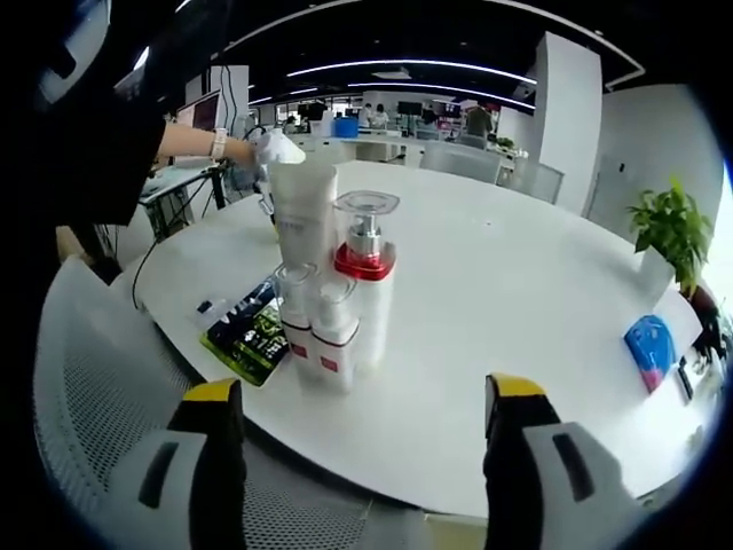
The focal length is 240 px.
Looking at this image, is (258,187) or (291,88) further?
(291,88)

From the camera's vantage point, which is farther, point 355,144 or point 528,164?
point 355,144

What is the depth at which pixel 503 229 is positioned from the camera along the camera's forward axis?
0.52 meters

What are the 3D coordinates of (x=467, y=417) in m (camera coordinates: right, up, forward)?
(0.096, -0.132, 0.179)

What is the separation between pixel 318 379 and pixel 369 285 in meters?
0.11

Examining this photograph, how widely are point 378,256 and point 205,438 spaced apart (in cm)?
13.9

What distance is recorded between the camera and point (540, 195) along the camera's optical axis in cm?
141.5

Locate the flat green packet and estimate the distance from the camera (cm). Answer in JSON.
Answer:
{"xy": [254, 332], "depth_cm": 25.5}

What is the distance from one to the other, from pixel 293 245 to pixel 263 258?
250mm

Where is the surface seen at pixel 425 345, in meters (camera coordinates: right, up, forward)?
(0.067, -0.078, 0.252)

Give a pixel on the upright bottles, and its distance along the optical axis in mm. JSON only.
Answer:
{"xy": [339, 292], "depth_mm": 146}

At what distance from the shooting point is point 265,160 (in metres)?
0.32

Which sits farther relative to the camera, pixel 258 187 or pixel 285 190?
pixel 258 187

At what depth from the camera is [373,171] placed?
0.95 m

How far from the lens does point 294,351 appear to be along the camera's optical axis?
0.19m

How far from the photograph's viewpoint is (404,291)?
0.33 metres

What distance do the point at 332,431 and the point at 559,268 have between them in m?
0.51

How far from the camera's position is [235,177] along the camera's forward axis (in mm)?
2960

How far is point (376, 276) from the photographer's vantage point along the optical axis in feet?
0.51
